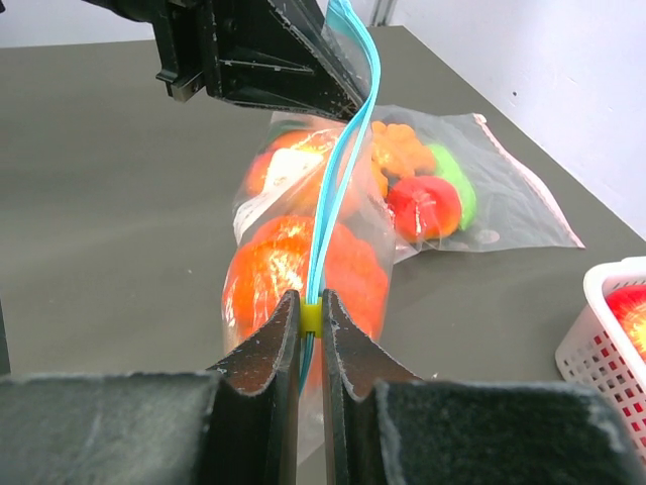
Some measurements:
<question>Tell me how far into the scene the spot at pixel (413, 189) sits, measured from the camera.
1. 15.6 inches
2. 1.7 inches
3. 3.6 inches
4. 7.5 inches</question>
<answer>1</answer>
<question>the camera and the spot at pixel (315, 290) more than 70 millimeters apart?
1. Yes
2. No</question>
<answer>1</answer>
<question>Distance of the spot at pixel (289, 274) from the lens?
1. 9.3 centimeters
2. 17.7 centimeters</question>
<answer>2</answer>
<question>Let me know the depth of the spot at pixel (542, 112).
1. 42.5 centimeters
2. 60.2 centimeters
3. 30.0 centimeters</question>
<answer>2</answer>
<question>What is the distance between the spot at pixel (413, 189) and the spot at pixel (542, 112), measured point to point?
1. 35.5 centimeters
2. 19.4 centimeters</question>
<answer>1</answer>
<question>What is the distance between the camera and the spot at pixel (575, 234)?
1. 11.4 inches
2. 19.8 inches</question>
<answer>2</answer>
